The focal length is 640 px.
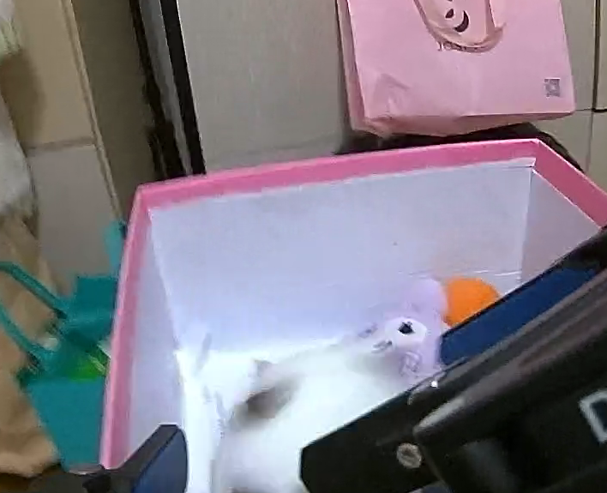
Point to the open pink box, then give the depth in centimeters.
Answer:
(333,164), 30.0 centimeters

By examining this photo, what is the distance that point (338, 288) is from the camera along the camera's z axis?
1.096 ft

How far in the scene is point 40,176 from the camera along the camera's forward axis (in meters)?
1.076

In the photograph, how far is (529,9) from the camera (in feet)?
2.708

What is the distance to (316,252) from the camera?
0.322 m

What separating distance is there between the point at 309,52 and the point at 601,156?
0.584m

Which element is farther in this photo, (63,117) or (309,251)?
(63,117)

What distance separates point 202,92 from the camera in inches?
36.81

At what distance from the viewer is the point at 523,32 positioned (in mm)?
829

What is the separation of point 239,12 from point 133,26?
1.103 feet

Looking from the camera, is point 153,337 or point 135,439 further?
point 153,337

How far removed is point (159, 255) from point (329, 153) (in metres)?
0.731

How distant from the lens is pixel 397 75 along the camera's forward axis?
82.9 centimetres

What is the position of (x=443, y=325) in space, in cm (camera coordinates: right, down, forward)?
(6.8, 3.8, 30.6)

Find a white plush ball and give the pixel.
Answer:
(290, 447)

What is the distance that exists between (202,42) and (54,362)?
509mm

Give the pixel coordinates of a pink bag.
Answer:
(453, 35)

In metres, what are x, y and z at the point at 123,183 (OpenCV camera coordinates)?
(-0.326, -0.118, 1.127)

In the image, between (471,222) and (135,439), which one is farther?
(471,222)

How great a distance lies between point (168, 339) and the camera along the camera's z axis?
305 millimetres
